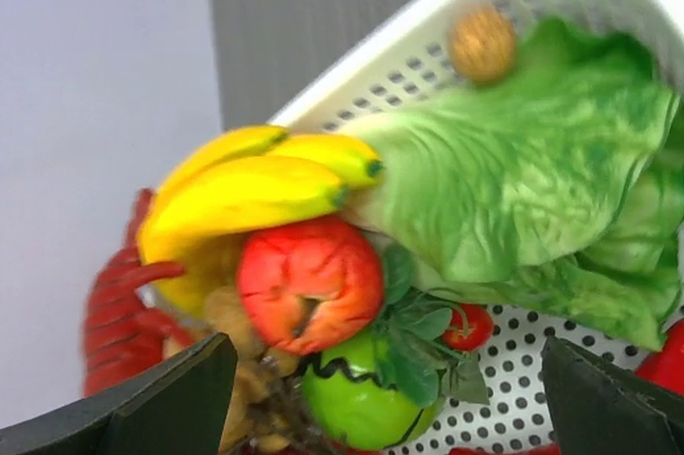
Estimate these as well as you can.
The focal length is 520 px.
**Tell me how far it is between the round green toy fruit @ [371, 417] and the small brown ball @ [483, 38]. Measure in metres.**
approx. 0.177 metres

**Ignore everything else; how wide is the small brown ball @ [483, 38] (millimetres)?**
approx. 27 millimetres

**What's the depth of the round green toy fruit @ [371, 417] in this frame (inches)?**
approx. 10.0 inches

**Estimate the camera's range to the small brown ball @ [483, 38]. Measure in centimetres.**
approx. 20.6 centimetres

